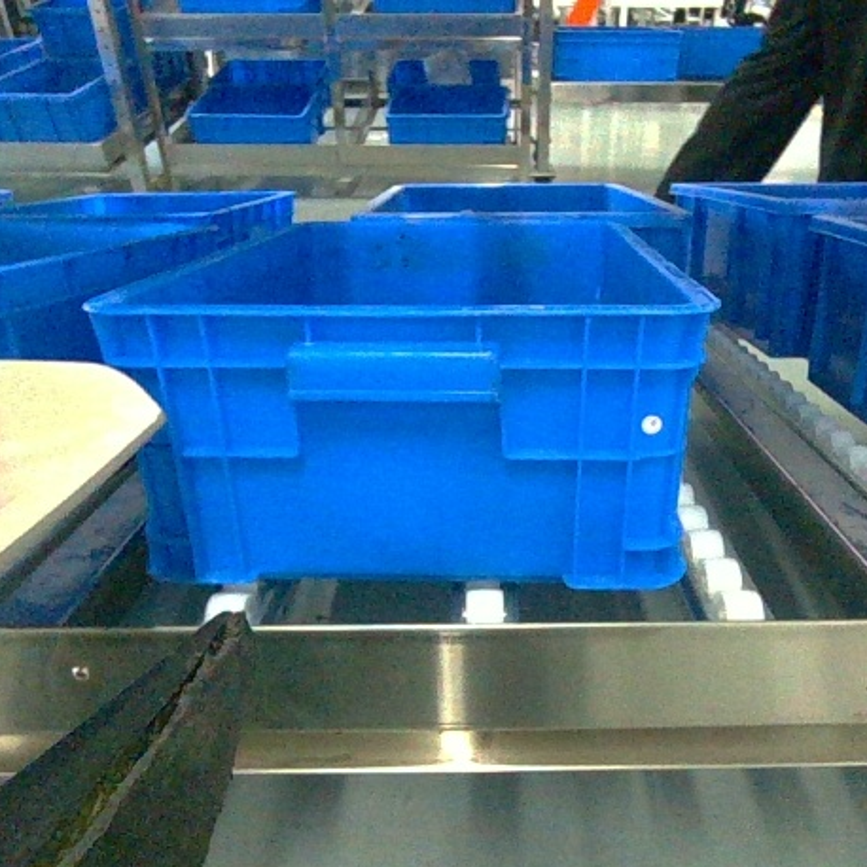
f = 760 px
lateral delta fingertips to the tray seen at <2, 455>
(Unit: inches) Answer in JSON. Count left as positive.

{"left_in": 9.6}

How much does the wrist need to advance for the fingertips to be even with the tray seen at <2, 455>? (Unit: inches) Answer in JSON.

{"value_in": 9.1}

